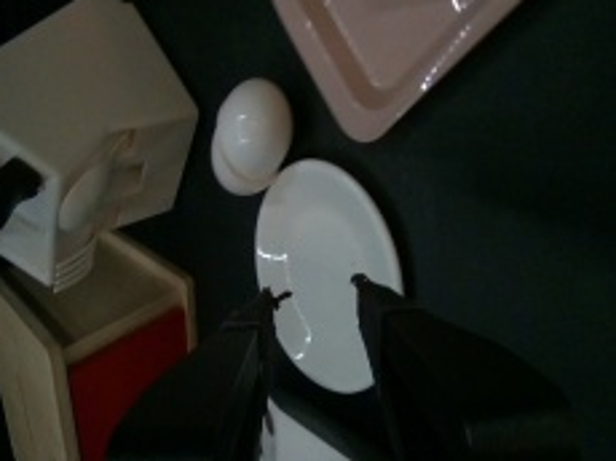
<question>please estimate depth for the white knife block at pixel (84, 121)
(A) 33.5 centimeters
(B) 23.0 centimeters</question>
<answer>(B)</answer>
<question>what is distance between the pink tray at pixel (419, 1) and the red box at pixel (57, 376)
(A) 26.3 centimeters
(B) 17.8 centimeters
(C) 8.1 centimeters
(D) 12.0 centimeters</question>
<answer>(A)</answer>
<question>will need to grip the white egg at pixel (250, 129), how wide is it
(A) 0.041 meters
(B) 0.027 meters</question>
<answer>(A)</answer>
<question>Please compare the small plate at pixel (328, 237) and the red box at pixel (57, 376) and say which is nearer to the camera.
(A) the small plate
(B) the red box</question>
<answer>(A)</answer>
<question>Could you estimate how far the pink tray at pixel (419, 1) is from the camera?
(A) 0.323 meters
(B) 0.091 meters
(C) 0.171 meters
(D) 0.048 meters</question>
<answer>(C)</answer>
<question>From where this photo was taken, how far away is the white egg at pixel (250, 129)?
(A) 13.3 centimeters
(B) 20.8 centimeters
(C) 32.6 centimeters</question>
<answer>(B)</answer>
